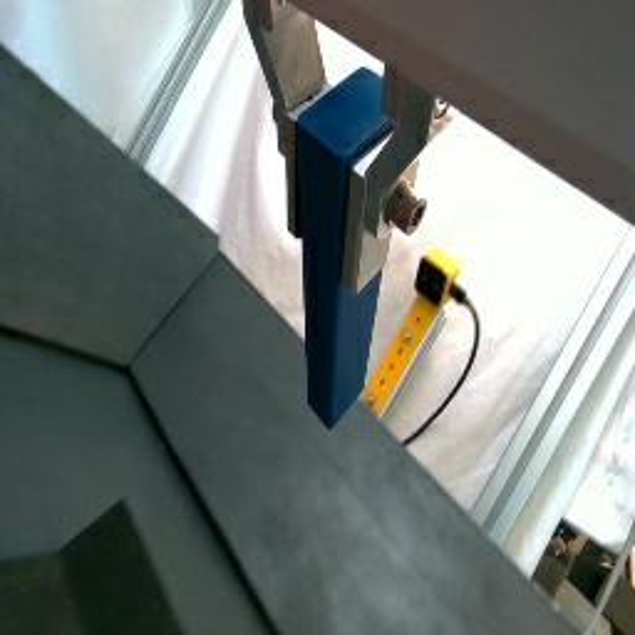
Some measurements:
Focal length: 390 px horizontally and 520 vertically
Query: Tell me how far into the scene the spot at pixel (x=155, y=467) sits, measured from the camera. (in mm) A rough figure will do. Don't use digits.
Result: three hundred seventy-five millimetres
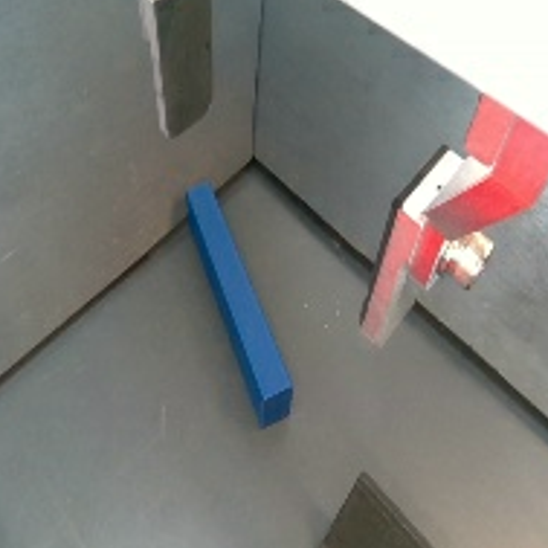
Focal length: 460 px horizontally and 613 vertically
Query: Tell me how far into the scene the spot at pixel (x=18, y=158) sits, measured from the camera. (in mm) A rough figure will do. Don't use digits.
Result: three hundred millimetres
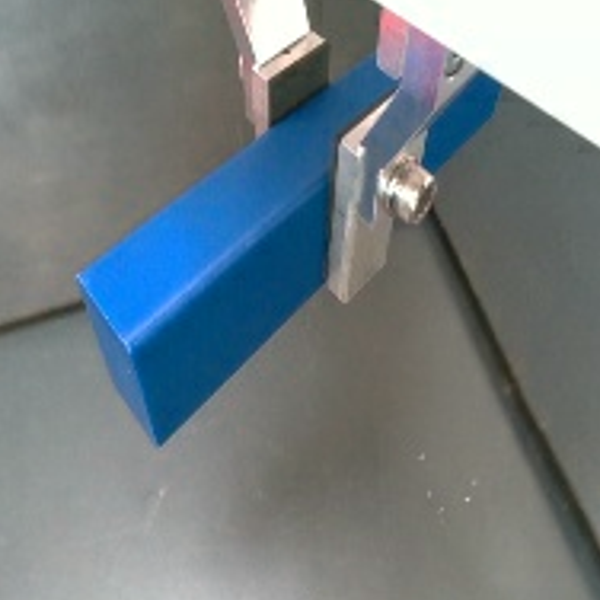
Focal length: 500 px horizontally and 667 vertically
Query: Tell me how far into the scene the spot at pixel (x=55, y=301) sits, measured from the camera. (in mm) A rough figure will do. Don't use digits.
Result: two hundred fifty-nine millimetres
